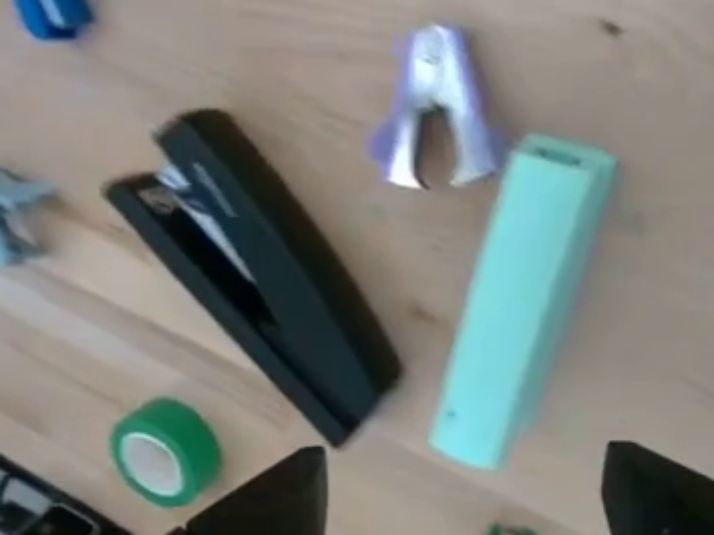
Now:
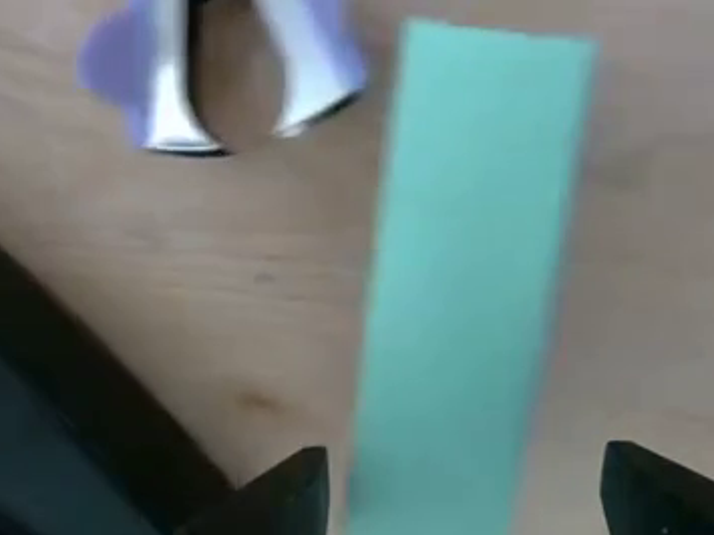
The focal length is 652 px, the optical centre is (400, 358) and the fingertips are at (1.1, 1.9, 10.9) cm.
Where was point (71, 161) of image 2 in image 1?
[349, 176]
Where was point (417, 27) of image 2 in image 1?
[521, 152]
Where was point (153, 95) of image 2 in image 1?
[397, 159]
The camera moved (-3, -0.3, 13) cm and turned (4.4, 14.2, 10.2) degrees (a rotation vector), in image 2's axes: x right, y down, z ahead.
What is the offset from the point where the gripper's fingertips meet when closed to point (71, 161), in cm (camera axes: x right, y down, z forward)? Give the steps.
Match in image 1: (349, 176)
Lens distortion: small
Without the rotation = (349, 176) rotated by (-4.4, -14.2, -10.2) degrees = (154, 247)
Parallax in y = 247 - 161 = 86 px
Pixels from centre = 247 - 358 = -111 px
Depth = (focal length * move down - pixels from centre * move ahead) / parallax = (652 * (-0.3) - (-111) * 13) / 86 = (-195.6 - (-1443)) / 86 = 1247.4 / 86 = 14.5 cm
Right of the camera = (x - centre x) * depth / focal length = (71 - 400) * 14.5 / 652 = -7.3 cm
Down from the camera = (y - centre y) * depth / focal length = (161 - 358) * 14.5 / 652 = -4.4 cm
Offset = (right, down, depth) - fingertips = (-7.3, -4.4, 14.5) - (1.1, 1.9, 10.9) = (-8.4, -6.3, 3.6) cm
Is that point where the fingertips would close? no
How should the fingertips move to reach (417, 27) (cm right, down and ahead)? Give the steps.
Match in image 1: (521, 152)
Lens distortion: small
Without the rotation = (521, 152) rotated by (-4.4, -14.2, -10.2) degrees = (325, 204)
Parallax in y = 204 - 27 = 177 px
Pixels from centre = 204 - 358 = -154 px
Depth = (focal length * move down - pixels from centre * move ahead) / parallax = (652 * (-0.3) - (-154) * 13) / 177 = (-195.6 - (-2002)) / 177 = 1806.4 / 177 = 10.2 cm
Right of the camera = (x - centre x) * depth / focal length = (417 - 400) * 10.2 / 652 = 0.3 cm
Down from the camera = (y - centre y) * depth / focal length = (27 - 358) * 10.2 / 652 = -5.2 cm
Offset = (right, down, depth) - fingertips = (0.3, -5.2, 10.2) - (1.1, 1.9, 10.9) = (-0.8, -7.1, -0.7) cm
Is that point where the fingertips would close? no
